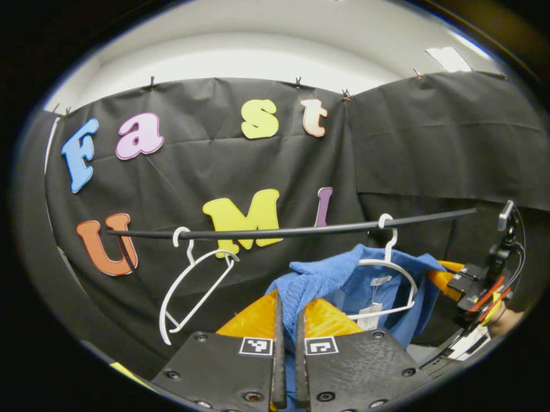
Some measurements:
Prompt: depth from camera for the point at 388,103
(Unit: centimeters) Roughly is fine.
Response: about 64 cm

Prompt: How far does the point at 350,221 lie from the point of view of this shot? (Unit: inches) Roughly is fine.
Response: about 40 in

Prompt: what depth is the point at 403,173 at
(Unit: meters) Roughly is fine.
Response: about 0.71 m

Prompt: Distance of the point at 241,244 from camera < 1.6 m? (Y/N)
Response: Y

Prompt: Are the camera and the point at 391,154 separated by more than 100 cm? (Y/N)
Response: N

